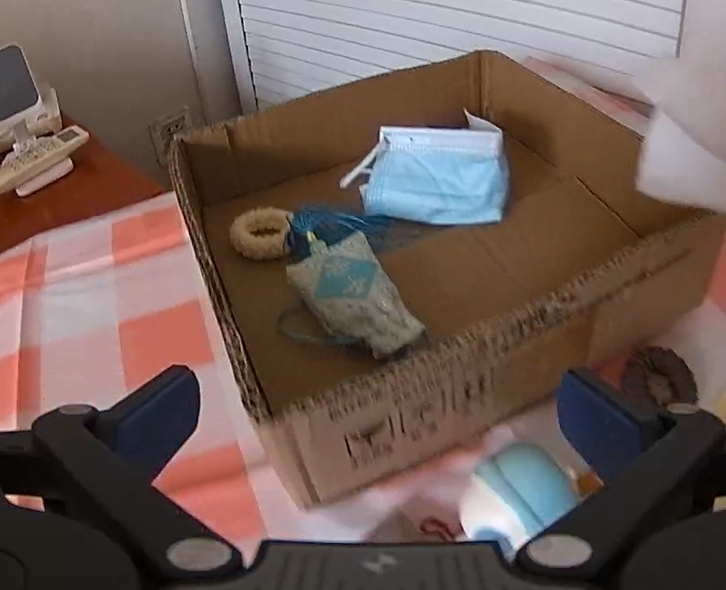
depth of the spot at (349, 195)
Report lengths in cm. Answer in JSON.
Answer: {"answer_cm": 42.7}
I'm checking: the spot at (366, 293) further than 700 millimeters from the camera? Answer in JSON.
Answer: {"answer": false}
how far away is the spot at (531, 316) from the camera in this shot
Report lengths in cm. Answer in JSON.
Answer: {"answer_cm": 24.4}
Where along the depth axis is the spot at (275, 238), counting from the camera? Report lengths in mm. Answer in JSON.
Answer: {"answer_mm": 372}
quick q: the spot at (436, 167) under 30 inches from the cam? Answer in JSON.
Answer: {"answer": true}
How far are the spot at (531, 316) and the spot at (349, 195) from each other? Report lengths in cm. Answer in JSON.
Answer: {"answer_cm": 21.4}
